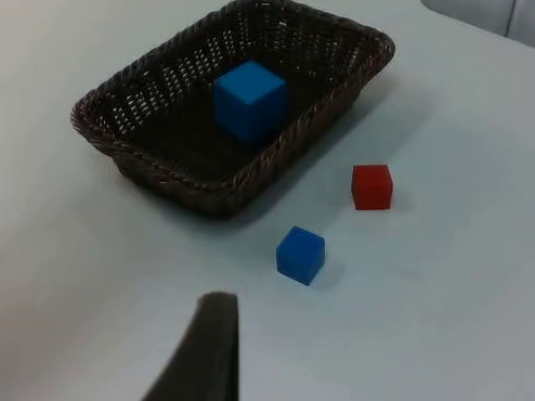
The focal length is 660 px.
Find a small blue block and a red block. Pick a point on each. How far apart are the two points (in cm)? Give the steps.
Small blue block: pixel (301, 248), depth ~ 50.8 cm
Red block: pixel (372, 179), depth ~ 56.4 cm
Offset in the image plane ~ 8.4 cm
Depth offset = 56.4 - 50.8 = 5.6 cm
Distance = sqrt(offset in the image plane**2 + depth offset**2) = sqrt(8.4**2 + 5.6**2) = 10.1 cm
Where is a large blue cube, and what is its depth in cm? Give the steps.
Pixel: (248, 92)
Opposite edges: (229, 131), (269, 71)
Size in pixels = sqrt((269 - 229)**2 + (131 - 71)**2) = 72 px
Actual size ~ 6.8 cm
Depth = focal length * actual size / size in pixels = 660 * 6.8 / 72 = 62.3 cm
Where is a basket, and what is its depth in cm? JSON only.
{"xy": [147, 118], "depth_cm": 64.9}
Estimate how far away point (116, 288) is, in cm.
52.0
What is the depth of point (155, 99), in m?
0.654
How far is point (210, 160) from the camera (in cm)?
61.6
